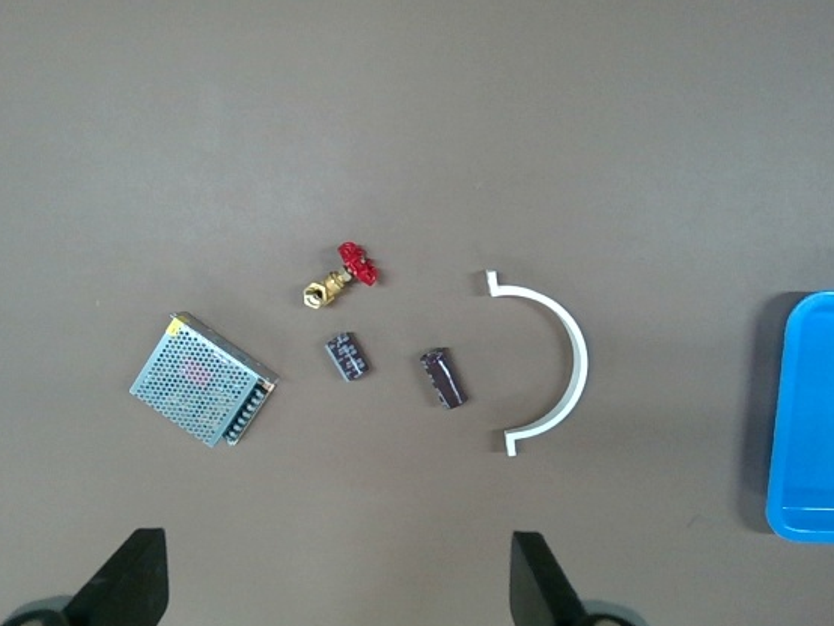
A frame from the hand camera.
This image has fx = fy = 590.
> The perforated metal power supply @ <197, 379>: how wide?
Approx. 124 mm.
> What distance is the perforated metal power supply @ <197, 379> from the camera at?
Approx. 619 mm.
